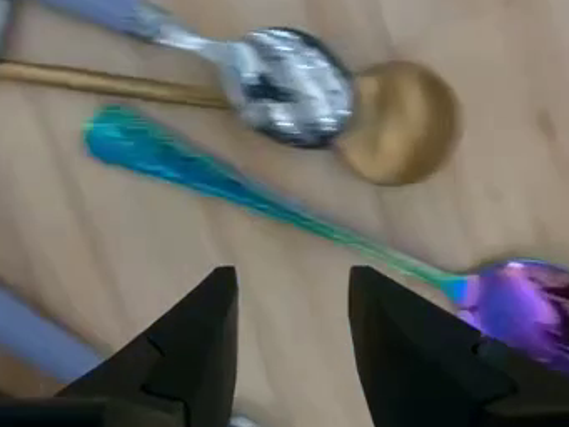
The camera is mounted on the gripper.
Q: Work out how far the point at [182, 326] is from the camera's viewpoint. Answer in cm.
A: 7.7
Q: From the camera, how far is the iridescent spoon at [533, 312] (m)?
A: 0.188
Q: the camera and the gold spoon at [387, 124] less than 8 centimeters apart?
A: Nope.
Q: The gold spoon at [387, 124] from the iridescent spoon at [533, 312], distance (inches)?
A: 3.1
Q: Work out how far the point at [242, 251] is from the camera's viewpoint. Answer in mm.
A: 192
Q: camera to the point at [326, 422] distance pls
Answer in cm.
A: 20.9
